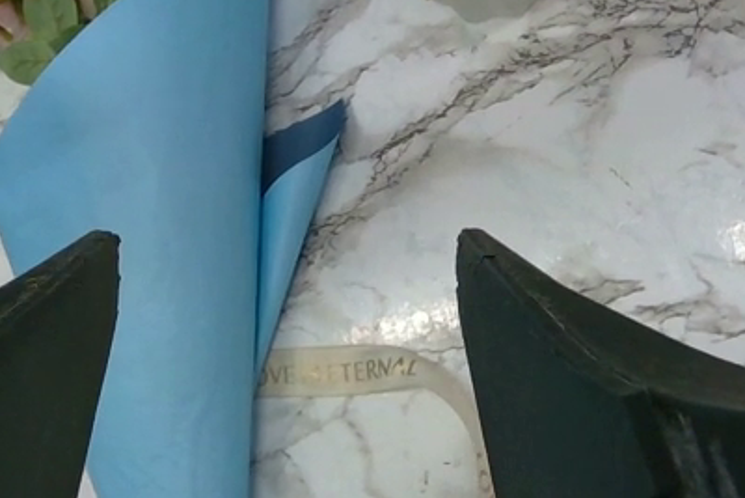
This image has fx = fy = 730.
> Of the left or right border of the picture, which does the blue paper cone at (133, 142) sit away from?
right
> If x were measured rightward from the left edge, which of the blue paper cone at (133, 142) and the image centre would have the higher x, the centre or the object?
the centre
